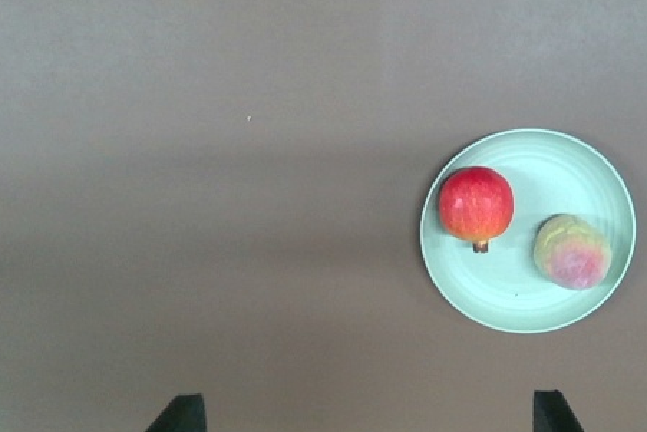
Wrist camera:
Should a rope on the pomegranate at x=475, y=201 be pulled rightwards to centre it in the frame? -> no
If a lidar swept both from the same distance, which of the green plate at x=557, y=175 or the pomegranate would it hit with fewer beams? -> the pomegranate
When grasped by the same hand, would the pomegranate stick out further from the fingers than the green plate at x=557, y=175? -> no
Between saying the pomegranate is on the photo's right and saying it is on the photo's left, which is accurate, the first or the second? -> the first
